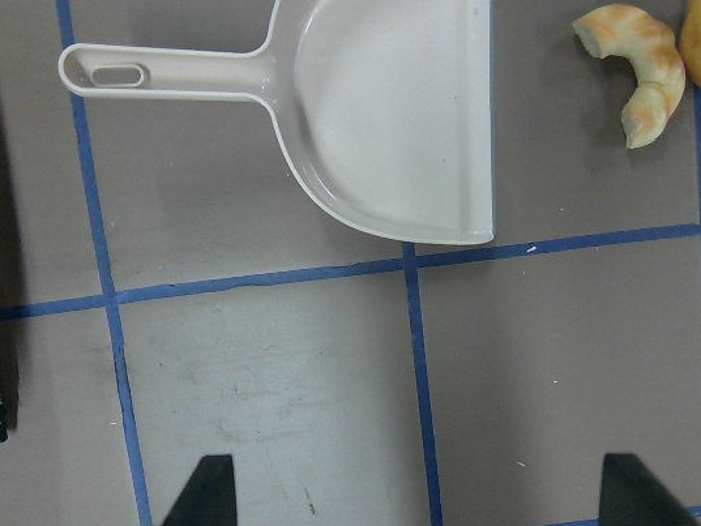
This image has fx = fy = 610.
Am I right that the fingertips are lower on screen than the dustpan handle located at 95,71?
yes
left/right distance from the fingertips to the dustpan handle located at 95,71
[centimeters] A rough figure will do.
left by 19 centimetres
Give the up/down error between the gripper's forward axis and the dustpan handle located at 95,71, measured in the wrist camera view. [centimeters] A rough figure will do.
up by 14 centimetres
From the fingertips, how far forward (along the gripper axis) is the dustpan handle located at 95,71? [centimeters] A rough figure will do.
approximately 25 centimetres
